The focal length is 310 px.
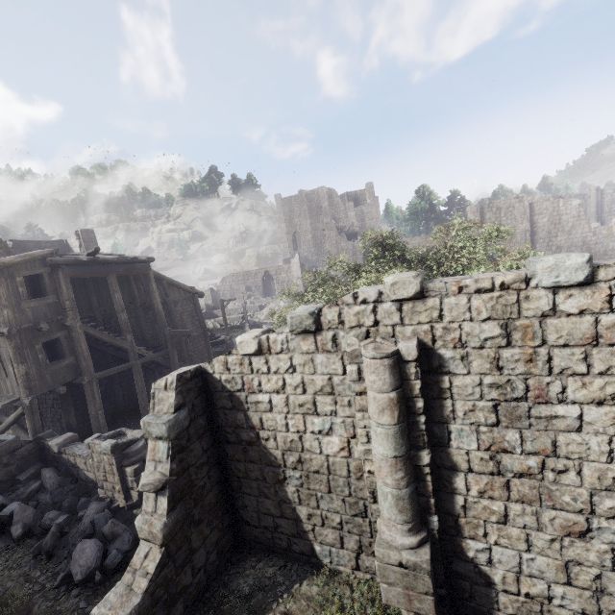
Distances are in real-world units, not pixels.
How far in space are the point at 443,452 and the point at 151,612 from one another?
6.44m

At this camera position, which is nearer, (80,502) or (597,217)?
(80,502)

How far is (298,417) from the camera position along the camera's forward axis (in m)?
6.97

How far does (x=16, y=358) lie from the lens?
39.8ft

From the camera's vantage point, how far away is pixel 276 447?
7375 millimetres

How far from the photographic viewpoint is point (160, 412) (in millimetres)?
7078

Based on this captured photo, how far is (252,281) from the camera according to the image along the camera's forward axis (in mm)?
46156

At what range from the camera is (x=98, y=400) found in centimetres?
1442

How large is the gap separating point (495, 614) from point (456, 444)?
3.52 m

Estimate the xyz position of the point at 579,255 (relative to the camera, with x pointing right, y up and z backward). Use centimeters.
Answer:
(393, 76, -444)

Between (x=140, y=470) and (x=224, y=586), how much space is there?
4398mm

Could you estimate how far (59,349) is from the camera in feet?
45.2

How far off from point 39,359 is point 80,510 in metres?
6.38

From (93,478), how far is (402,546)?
10939 mm

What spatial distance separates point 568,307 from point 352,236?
56.2 metres

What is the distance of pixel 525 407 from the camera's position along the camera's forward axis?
5.13 m

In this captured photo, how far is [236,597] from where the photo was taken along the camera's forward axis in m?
7.05

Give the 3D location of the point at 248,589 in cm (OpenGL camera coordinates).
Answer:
(-137, -653, -712)

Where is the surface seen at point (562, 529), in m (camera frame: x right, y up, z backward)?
(4.32, -3.77, -5.21)

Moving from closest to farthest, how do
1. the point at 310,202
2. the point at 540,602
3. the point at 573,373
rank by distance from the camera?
the point at 573,373 < the point at 540,602 < the point at 310,202

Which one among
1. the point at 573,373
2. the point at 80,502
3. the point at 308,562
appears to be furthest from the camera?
the point at 80,502

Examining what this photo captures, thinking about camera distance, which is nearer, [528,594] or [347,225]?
[528,594]
